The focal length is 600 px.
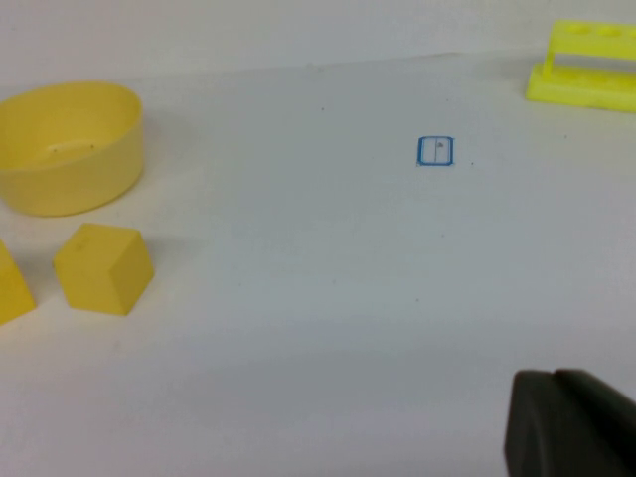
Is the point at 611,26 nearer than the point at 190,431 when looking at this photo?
No

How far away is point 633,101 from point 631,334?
24.6 centimetres

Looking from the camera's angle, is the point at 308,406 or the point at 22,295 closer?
the point at 308,406

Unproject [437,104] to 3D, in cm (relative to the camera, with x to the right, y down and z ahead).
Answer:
(10.6, -12.8, 52.6)

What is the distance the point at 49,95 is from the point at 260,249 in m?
0.226

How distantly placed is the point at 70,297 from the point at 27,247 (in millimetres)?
80

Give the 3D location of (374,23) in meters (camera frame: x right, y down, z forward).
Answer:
(0.055, -0.217, 0.577)

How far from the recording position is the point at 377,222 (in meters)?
0.413

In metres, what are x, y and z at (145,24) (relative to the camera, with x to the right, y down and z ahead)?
(-0.160, -0.214, 0.572)

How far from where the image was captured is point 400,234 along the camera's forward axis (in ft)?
1.316

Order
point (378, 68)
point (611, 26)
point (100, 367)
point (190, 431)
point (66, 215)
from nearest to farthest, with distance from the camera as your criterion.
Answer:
point (190, 431)
point (100, 367)
point (66, 215)
point (611, 26)
point (378, 68)

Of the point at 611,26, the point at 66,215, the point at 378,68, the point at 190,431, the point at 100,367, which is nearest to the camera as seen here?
the point at 190,431

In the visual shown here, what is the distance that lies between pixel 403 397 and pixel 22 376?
0.207 meters

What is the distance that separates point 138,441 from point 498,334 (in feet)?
0.644

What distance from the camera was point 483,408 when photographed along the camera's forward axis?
30.0 cm

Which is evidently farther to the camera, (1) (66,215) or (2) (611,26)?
(2) (611,26)

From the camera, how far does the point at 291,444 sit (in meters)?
0.292

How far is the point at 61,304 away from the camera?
37.2 centimetres

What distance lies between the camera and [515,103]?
0.518 meters

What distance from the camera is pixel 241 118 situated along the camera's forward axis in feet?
1.741

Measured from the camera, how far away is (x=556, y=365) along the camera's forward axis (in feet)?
1.037

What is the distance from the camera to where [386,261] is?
38.2 centimetres

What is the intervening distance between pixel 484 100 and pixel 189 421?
0.373 metres
